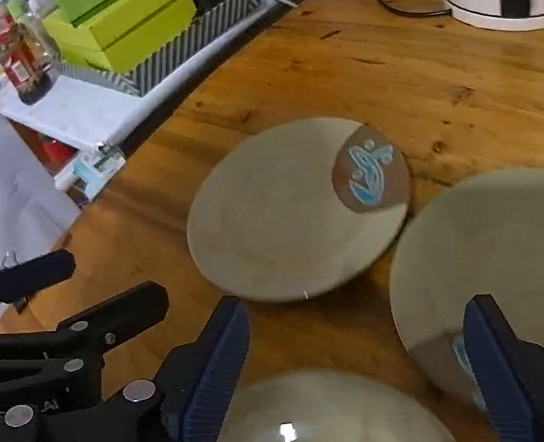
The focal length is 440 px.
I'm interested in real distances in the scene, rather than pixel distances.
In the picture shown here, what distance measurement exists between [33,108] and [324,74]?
1.709ft

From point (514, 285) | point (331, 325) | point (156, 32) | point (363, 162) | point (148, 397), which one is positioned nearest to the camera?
point (148, 397)

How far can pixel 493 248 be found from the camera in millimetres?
217

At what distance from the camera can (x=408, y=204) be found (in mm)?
270

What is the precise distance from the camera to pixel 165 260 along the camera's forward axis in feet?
1.035

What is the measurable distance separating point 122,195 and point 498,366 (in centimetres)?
35.6

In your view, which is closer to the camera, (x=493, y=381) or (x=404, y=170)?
(x=493, y=381)

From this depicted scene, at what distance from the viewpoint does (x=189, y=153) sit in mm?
385

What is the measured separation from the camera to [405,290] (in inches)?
8.48

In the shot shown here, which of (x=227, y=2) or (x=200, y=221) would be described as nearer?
(x=200, y=221)

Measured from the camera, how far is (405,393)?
200 millimetres

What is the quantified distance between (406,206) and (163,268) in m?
0.176

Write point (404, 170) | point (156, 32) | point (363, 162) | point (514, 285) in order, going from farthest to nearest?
point (156, 32) → point (363, 162) → point (404, 170) → point (514, 285)

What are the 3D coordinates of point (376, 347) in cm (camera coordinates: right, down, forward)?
(5.4, 6.8, 22.0)

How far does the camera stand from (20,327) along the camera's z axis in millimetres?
331

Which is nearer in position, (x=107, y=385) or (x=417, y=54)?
(x=107, y=385)

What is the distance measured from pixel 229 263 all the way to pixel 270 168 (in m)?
0.081

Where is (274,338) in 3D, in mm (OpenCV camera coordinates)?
(0, 68, 246)

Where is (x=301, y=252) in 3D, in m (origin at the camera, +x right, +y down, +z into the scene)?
(0.018, 0.020, 0.267)

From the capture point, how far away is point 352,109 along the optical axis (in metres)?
0.345

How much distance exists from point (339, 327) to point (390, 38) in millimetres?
303

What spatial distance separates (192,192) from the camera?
0.351 meters

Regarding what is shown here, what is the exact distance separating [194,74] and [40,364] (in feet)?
1.528
